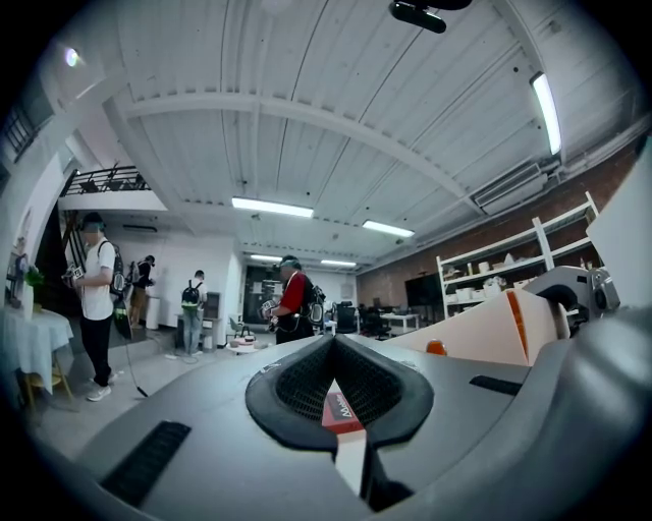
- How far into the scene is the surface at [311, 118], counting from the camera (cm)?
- I'd say 113.0 cm.
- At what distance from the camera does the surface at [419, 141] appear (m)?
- Maybe 1.434 m.
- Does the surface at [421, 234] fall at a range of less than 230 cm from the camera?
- no
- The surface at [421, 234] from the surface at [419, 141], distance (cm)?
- approx 276.8 cm
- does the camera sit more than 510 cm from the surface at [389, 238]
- no
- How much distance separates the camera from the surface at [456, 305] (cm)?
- About 259.8 cm from the camera.
